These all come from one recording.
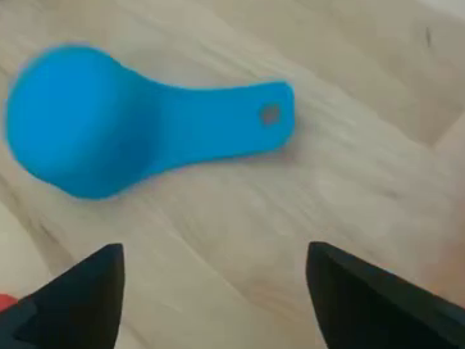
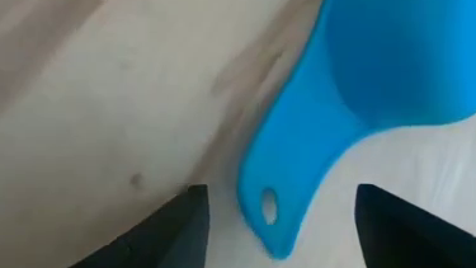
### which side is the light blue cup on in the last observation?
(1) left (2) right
2

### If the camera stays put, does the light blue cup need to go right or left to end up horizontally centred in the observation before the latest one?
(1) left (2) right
2

